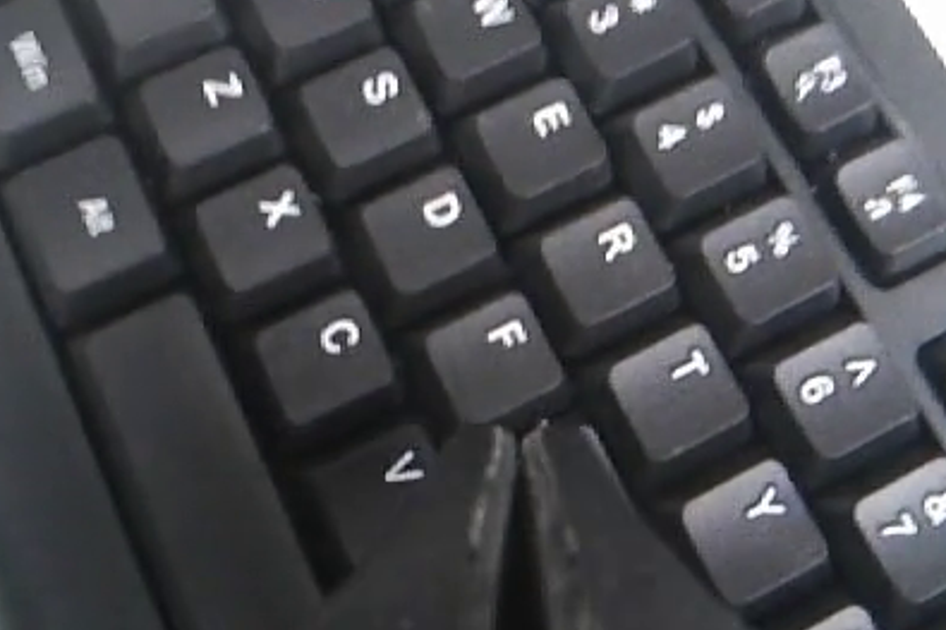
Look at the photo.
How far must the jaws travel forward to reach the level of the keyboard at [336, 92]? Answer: Approximately 2.2 in.
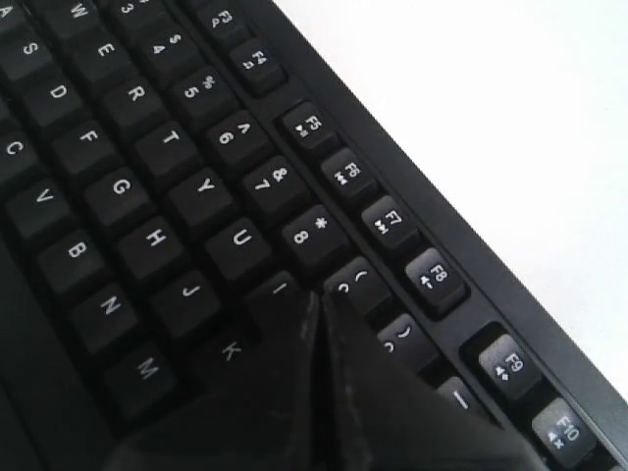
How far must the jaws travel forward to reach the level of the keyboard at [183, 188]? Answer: Approximately 1.2 in.
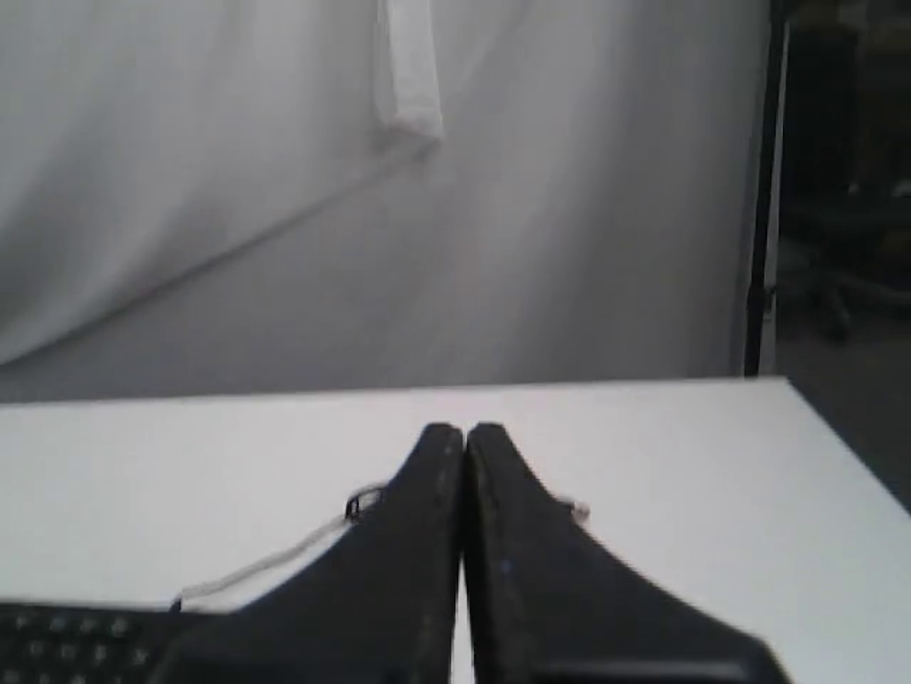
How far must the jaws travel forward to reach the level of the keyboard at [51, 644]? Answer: Approximately 7.9 in.
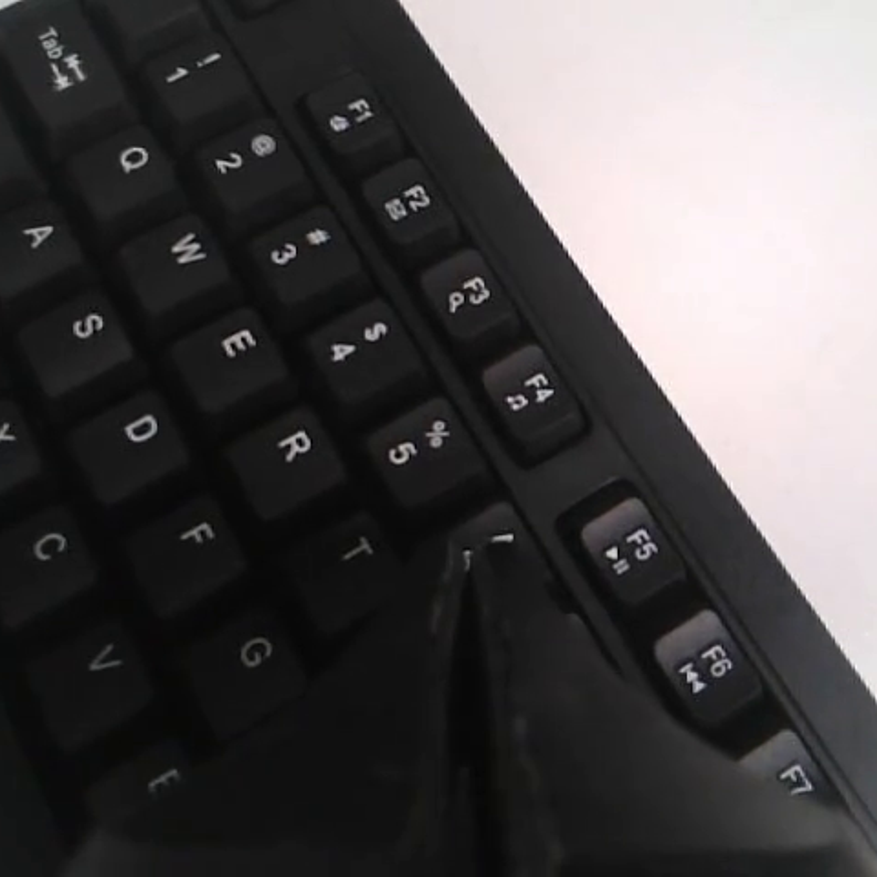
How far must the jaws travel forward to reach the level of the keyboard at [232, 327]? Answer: Approximately 1.5 in.
